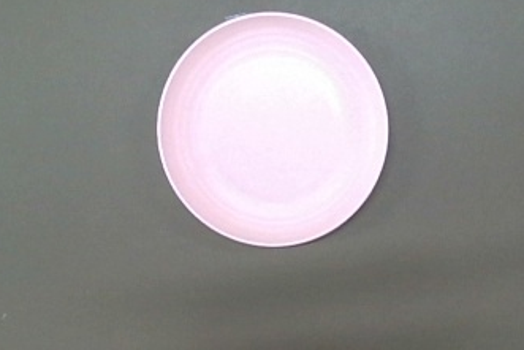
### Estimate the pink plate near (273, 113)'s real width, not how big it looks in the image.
~0.195 m

